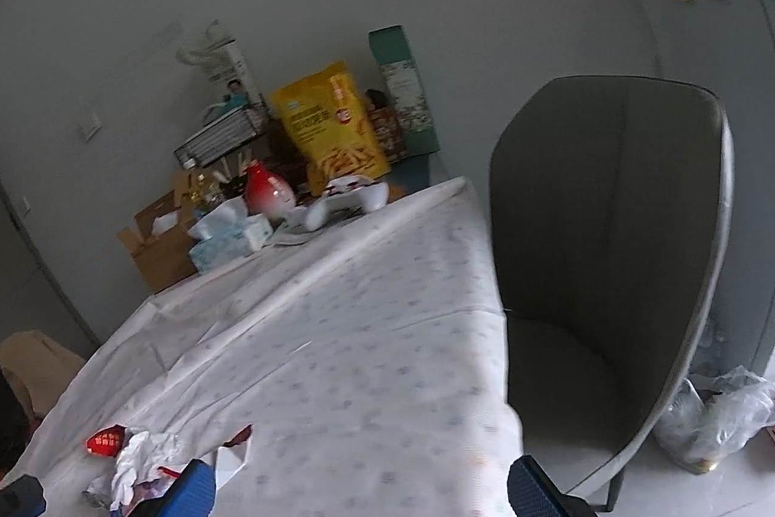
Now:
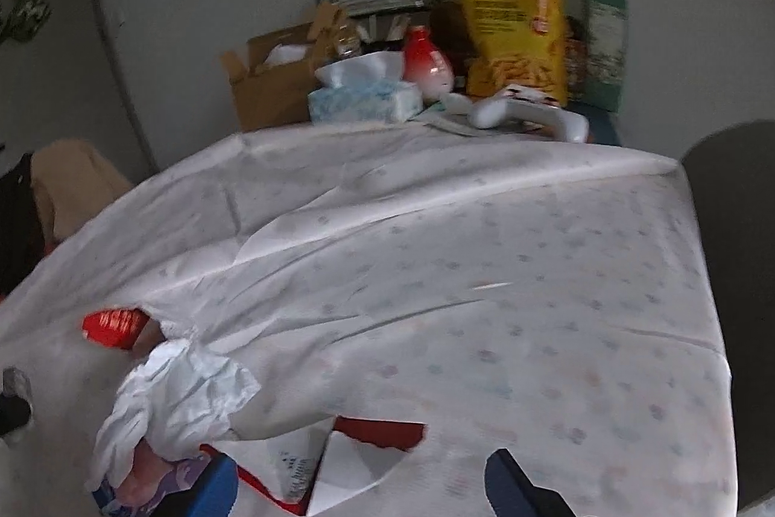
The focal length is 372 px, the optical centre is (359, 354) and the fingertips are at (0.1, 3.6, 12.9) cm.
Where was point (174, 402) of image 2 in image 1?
[145, 457]
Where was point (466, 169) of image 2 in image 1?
[290, 275]
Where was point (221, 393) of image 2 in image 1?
[167, 448]
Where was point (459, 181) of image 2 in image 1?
[287, 286]
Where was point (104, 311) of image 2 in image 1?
[96, 434]
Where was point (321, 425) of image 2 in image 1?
[217, 448]
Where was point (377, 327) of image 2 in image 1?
[241, 394]
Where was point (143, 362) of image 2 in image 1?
[126, 447]
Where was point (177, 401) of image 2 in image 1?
[146, 457]
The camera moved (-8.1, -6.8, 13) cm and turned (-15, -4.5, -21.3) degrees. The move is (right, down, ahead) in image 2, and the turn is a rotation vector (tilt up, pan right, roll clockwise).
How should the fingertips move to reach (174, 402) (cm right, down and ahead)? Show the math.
In image 1: (145, 457)
Lens distortion: significant, but it mostly cancels in the depth
Corrected for the turn = (145, 457) rotated by (15, 4.5, 21.3) degrees = (180, 283)
Disparity in y = 283 - 402 = -119 px
Pixels from centre = 283 - 354 = -71 px
Depth = (focal length * move down - pixels from centre * move ahead) / disparity = (372 * (-6.8) - (-71) * 13) / (-119) = (-2529.6 - (-923)) / (-119) = -1606.6 / (-119) = 13.5 cm
Right of the camera: about -7.4 cm
Down from the camera: about 1.9 cm
From the fingertips = (right, down, depth) - fingertips = (-7.4, 1.9, 13.5) - (0.1, 3.6, 12.9) = (-7.5, -1.7, 0.6) cm
Between the fingers? no
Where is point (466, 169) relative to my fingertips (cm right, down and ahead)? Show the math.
In image 1: (290, 275)
Lens distortion: too large to triangulate
Depth: about 27.3 cm
Right of the camera: about 8.9 cm
Down from the camera: about -15.4 cm
From the fingertips = (right, down, depth) - fingertips = (8.9, -15.4, 27.3) - (0.1, 3.6, 12.9) = (8.8, -19.0, 14.4) cm
Between the fingers? no
